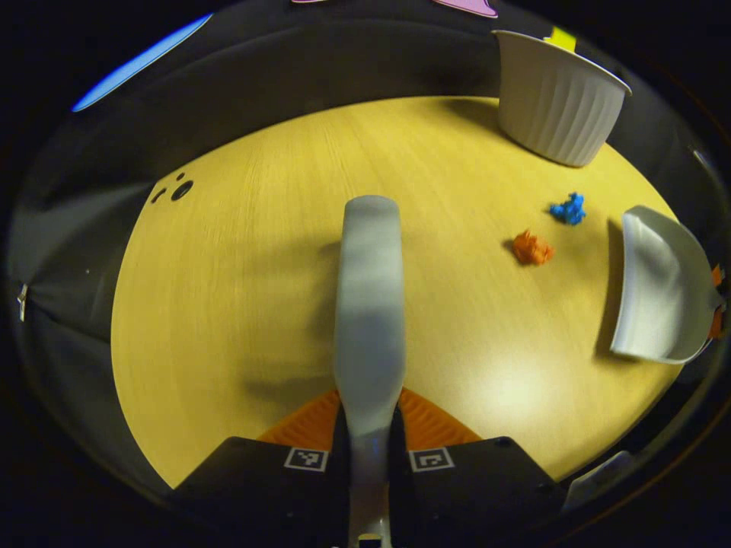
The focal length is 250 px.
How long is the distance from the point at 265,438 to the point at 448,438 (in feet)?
0.257

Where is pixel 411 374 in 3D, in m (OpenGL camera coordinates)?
(0.034, -0.084, -0.164)

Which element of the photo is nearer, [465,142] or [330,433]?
[330,433]

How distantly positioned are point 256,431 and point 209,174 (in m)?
0.399

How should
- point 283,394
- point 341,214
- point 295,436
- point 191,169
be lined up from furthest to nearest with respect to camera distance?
point 191,169 > point 341,214 > point 283,394 > point 295,436

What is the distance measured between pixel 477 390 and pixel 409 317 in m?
0.087

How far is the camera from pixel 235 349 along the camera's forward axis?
183mm

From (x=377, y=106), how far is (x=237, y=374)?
47.9 centimetres

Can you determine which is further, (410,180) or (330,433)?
(410,180)

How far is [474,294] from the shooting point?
18.4cm

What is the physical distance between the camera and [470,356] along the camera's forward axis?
0.164 m

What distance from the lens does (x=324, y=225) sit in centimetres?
22.6

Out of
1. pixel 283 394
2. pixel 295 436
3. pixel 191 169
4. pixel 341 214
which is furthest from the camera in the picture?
pixel 191 169

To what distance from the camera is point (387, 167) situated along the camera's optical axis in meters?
0.254

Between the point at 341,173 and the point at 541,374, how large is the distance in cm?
30.6

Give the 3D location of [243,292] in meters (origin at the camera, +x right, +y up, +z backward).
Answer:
(-0.113, -0.019, -0.205)

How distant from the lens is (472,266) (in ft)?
0.641

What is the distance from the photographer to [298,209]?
23.8 cm

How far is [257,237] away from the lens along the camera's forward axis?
229 mm

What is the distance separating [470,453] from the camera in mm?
58

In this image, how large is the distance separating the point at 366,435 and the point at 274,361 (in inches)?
4.55

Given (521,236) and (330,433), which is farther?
(521,236)

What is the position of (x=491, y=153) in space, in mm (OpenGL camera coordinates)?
(168, 184, -256)
